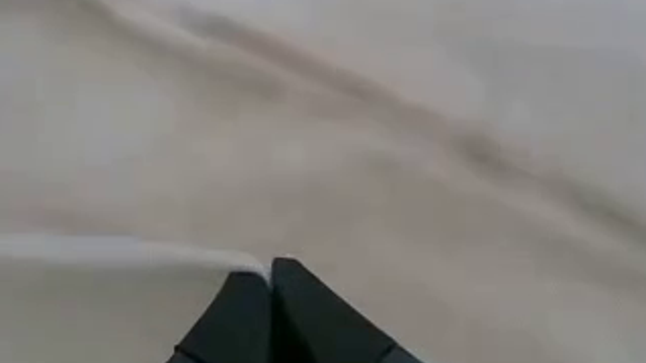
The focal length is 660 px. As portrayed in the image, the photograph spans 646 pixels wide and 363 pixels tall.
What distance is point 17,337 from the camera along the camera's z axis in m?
0.178

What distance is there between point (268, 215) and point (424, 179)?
0.041 m

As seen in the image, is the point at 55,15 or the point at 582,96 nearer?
the point at 582,96

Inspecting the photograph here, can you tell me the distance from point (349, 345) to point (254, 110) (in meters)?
0.118

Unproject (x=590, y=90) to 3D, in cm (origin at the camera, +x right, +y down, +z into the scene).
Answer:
(6.2, -2.2, 16.8)

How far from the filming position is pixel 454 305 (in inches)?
6.36

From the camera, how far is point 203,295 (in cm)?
17.4

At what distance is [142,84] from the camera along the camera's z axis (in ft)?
0.635

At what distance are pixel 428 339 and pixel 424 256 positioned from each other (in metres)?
0.020

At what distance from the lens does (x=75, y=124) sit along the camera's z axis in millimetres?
195

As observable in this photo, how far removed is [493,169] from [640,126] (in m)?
0.033

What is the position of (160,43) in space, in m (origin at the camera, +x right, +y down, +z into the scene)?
(-0.049, -0.042, 0.195)

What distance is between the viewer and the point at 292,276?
0.097 metres

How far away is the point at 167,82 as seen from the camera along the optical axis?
0.192 m

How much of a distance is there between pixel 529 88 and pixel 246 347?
0.399 ft

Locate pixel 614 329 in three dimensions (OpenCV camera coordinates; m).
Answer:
(0.062, 0.032, 0.154)

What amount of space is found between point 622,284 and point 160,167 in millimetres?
118

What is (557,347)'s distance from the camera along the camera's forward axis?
0.155 m

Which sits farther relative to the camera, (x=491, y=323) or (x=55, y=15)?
(x=55, y=15)

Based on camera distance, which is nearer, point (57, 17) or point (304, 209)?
point (304, 209)

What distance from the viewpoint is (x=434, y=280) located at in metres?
0.164
